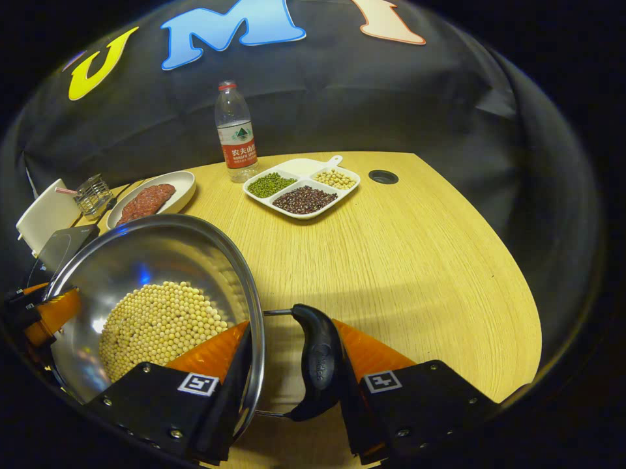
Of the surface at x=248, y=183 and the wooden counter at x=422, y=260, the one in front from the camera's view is the wooden counter at x=422, y=260.
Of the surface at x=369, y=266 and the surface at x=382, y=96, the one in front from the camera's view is the surface at x=369, y=266.
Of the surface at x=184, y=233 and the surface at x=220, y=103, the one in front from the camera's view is the surface at x=184, y=233.
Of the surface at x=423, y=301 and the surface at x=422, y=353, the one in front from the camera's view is the surface at x=422, y=353.
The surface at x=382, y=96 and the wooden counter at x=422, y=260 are 0.408 m apart.
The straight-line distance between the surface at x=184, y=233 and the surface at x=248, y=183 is 0.189 m.
